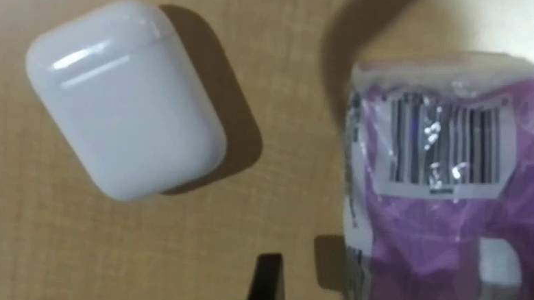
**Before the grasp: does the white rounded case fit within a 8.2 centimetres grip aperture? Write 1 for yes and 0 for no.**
1

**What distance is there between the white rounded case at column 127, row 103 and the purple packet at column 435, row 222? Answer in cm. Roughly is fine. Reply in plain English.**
The white rounded case and the purple packet are 10 centimetres apart.

